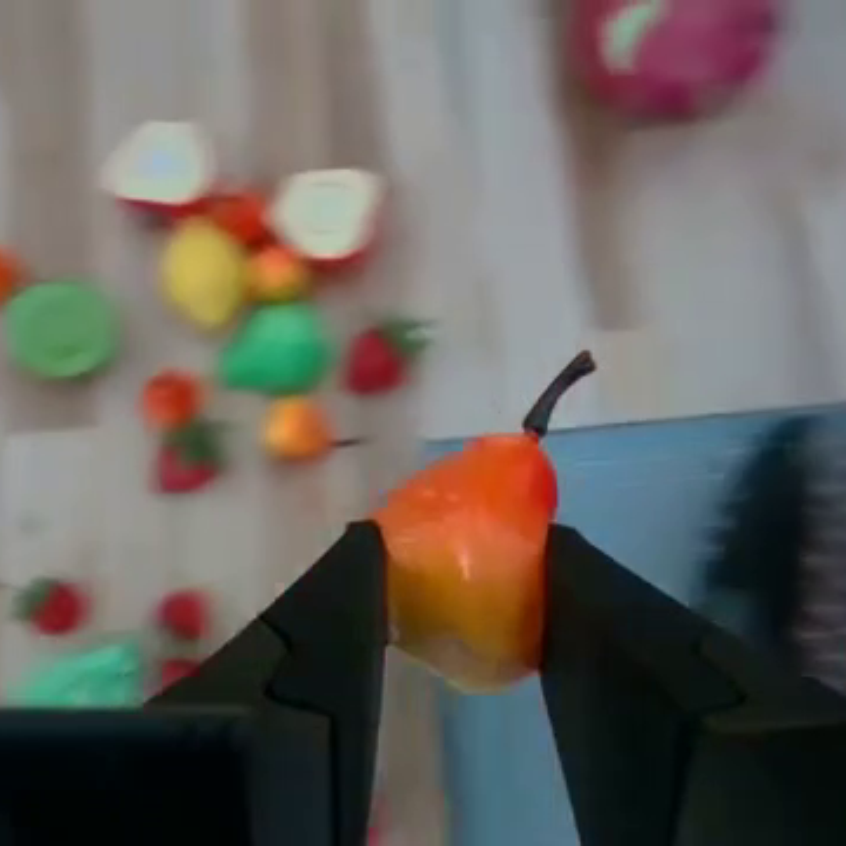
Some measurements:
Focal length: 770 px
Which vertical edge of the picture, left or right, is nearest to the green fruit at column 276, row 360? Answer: Left.
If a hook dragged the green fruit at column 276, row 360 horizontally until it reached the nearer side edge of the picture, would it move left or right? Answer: Left.
